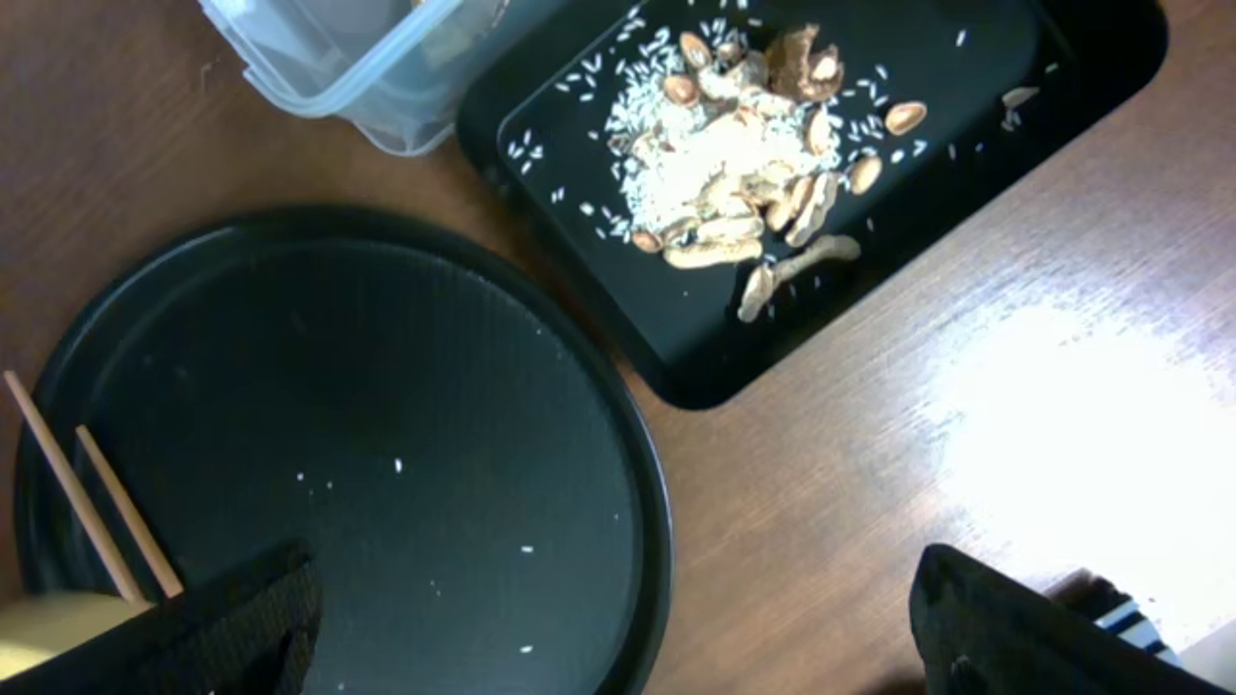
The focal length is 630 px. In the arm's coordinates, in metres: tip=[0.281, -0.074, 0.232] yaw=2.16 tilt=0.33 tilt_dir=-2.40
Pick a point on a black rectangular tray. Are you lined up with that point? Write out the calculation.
Black rectangular tray: pixel (1070, 47)
Spot straight below the gripper: (637, 371)
Offset right in the picture ≈ 0.205 m
Offset up in the picture ≈ 0.157 m
Picture right, in the arm's axes = (cos(yaw), sin(yaw)) = (cos(2.16), sin(2.16)) = (-0.556, 0.831)
Picture up, in the arm's axes = (-sin(yaw), cos(yaw)) = (-0.831, -0.556)
Move = offset right × picture right + offset up × picture up = 0.205 × (-0.556, 0.831) + 0.157 × (-0.831, -0.556) = (-0.244, 0.083) m
Target = tip + move = (0.281, -0.074) + (-0.244, 0.083) = (0.037, 0.009) m
Distance to move = √((-0.244)² + 0.083²) = 0.258 m
Lined up (within 0.02 m)? 0.258 ≥ 0.02, so no
